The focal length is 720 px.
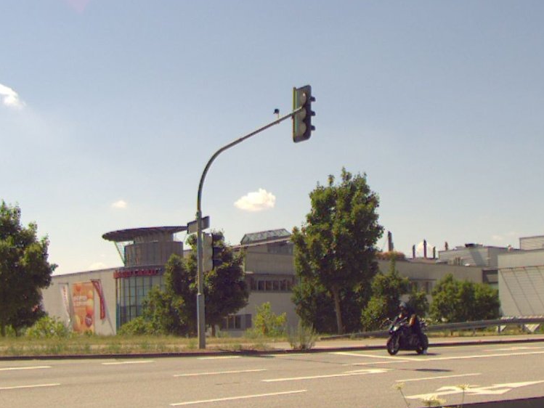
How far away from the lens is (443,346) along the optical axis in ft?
76.3

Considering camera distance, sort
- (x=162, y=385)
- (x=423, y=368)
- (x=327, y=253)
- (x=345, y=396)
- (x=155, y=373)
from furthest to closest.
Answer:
(x=327, y=253)
(x=423, y=368)
(x=155, y=373)
(x=162, y=385)
(x=345, y=396)

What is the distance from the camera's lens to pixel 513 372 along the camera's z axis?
1517 centimetres

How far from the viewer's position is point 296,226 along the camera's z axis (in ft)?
120

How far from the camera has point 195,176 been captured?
72.1 ft

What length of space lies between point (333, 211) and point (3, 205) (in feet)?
58.7

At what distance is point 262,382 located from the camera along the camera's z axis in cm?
1243

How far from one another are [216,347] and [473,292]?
3868 centimetres

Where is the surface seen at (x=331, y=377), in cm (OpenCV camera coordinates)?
(113, 314, 1333)

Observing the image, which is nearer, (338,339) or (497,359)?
(497,359)

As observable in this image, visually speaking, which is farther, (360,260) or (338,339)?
(360,260)

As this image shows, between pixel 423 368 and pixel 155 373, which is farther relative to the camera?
pixel 423 368

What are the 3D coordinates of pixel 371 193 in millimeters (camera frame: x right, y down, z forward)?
(4820, -432, 35959)

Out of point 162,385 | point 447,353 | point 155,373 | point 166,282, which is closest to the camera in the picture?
point 162,385

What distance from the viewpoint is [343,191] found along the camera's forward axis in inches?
1426

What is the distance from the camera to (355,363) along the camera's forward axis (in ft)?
54.9

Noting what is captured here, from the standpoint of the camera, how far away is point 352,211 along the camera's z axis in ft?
113

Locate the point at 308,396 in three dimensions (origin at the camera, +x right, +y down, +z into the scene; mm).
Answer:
(543, 2774, 10550)

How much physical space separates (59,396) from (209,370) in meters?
4.59

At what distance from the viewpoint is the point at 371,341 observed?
25.0 m

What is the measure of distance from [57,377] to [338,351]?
9768 mm

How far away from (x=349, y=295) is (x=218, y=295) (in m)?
14.9

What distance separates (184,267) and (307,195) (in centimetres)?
860
